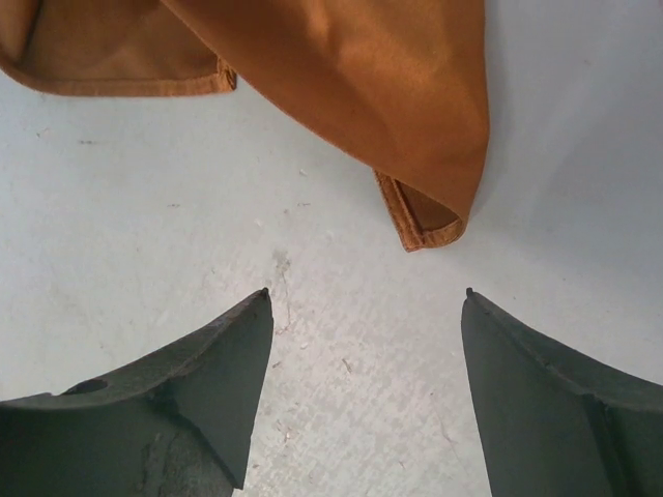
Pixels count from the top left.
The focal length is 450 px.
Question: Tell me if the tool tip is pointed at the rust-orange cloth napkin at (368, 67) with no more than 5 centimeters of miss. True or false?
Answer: true

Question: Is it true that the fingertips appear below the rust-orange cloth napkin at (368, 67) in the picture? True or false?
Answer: True.

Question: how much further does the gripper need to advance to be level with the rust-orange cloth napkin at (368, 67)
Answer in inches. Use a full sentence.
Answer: The along-axis distance from the fingertips to the rust-orange cloth napkin at (368, 67) works out to 3.3 inches.

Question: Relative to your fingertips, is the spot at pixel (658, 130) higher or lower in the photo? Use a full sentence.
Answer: The spot at pixel (658, 130) is higher in the photo.

